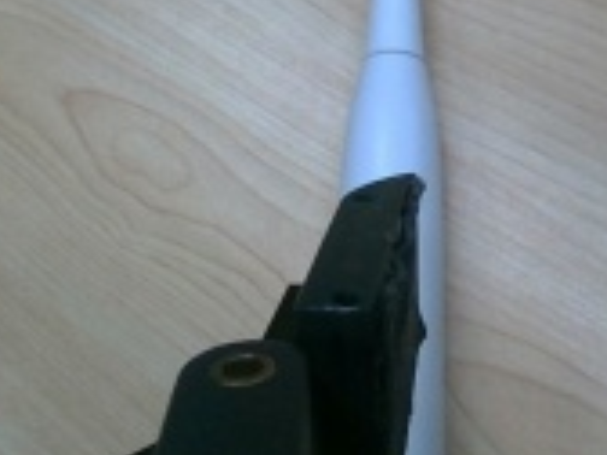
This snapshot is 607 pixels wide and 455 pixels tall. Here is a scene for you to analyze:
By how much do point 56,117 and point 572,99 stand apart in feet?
0.454

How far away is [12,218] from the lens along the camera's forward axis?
225 millimetres

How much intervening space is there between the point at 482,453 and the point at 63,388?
10.3 centimetres

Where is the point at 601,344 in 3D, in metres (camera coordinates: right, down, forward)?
(0.069, 0.028, 0.176)

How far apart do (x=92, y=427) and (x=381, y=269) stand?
0.471ft

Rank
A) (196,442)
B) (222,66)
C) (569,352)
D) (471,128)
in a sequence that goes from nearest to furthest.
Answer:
(196,442) → (569,352) → (471,128) → (222,66)

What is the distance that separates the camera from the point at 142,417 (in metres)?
0.202

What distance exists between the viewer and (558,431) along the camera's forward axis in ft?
0.571

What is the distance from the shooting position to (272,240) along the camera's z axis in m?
0.204

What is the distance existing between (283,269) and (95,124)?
2.65 inches

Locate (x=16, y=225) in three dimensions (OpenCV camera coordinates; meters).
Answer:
(-0.072, -0.001, 0.224)

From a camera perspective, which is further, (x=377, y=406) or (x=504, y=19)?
(x=504, y=19)

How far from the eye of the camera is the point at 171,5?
0.230m

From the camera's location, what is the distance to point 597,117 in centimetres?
18.9

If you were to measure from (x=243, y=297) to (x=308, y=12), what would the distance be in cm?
8.0

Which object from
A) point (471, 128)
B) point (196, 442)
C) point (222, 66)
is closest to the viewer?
point (196, 442)

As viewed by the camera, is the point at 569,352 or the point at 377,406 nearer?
the point at 377,406

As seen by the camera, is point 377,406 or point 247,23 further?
point 247,23

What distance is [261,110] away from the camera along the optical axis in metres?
0.215

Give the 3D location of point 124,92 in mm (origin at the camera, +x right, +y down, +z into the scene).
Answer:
(-47, -37, 226)

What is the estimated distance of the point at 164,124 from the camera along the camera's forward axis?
22.1 centimetres

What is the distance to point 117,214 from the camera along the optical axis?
0.712 feet

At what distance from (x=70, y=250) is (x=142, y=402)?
0.145ft
